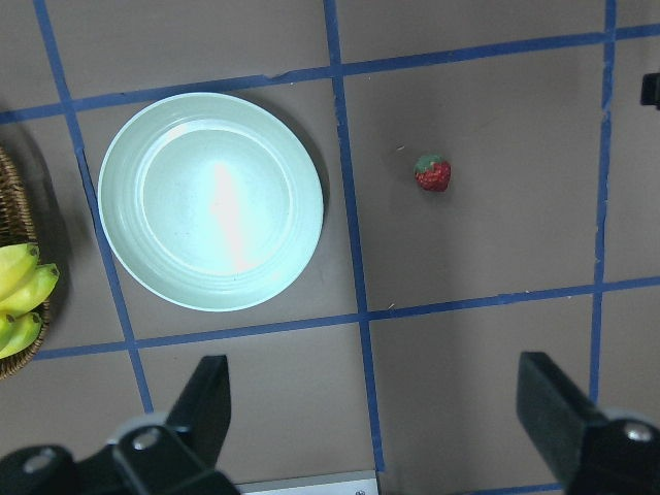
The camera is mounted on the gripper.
width of the plate in scene ... 20 centimeters
